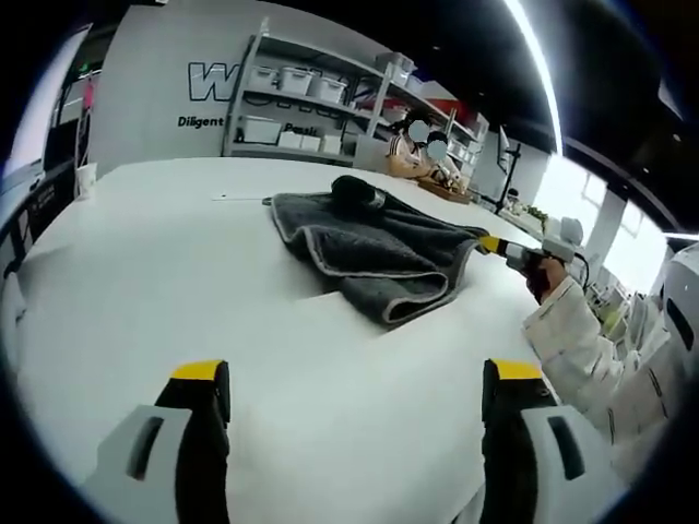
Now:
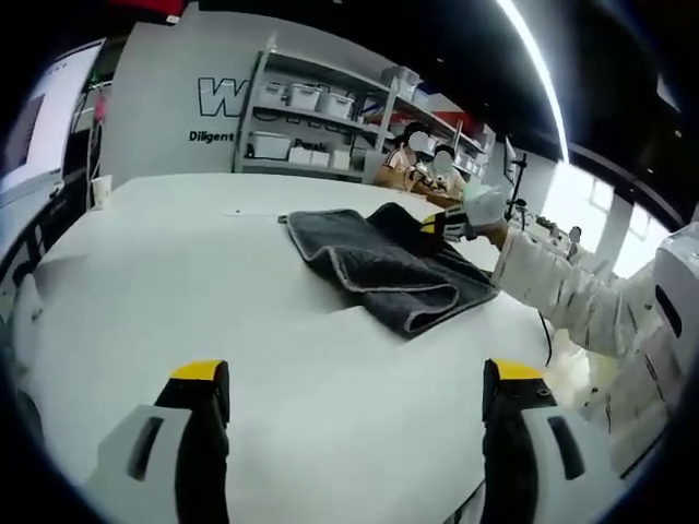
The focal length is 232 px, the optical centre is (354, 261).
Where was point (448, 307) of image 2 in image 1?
[436, 296]
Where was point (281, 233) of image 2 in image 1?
[264, 215]
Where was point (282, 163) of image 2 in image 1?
[272, 147]
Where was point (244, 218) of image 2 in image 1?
[226, 202]
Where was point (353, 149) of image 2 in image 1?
[344, 133]
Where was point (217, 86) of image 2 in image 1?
[208, 71]
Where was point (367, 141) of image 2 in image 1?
[358, 126]
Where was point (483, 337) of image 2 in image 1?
[472, 330]
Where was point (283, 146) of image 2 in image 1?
[273, 131]
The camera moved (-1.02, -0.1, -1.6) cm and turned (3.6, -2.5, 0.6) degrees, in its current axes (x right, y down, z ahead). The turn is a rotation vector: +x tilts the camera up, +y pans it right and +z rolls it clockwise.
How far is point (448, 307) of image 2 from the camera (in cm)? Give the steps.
In image 1: (436, 296)
Lens distortion: too large to triangulate
Estimated depth ≈ 29.7 cm
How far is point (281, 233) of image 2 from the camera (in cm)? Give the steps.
In image 1: (264, 215)
Lens distortion: small
With the camera's turn undone = (264, 215) rotated by (-3.6, 2.5, -0.6) degrees = (276, 231)
Parallax in x = 276 − 281 = -5 px, too small to triangulate
Estimated depth ≈ 42.5 cm
